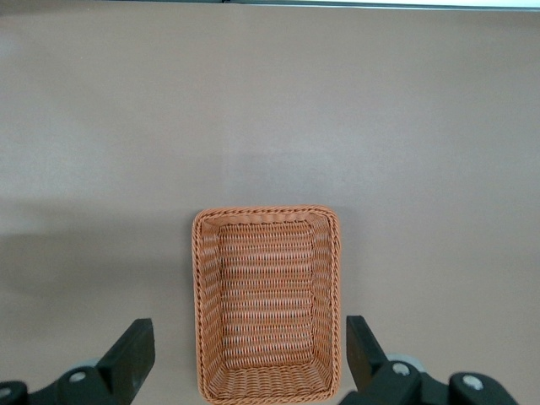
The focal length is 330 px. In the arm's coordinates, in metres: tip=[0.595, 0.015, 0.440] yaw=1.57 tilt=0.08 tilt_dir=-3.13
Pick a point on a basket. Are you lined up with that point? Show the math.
Basket: pixel (266, 210)
Spot straight below the gripper: (264, 228)
Gap right in the picture ~ 0.005 m
Gap up in the picture ~ 0.035 m
Picture right, in the arm's axes = (cos(yaw), sin(yaw)) = (cos(1.57), sin(1.57)) = (0.001, 1.000)
Picture up, in the arm's axes = (-sin(yaw), cos(yaw)) = (-1.000, 0.001)
Move = gap right * picture right + gap up * picture up = 0.005 * (0.001, 1.000) + 0.035 * (-1.000, 0.001) = (-0.035, 0.005) m
Target = tip + move = (0.595, 0.015) + (-0.035, 0.005) = (0.560, 0.020) m
Distance to move = sqrt((-0.035)**2 + 0.005**2) = 0.035 m
Lined up (within 0.02 m)? 0.035 >= 0.02, so no
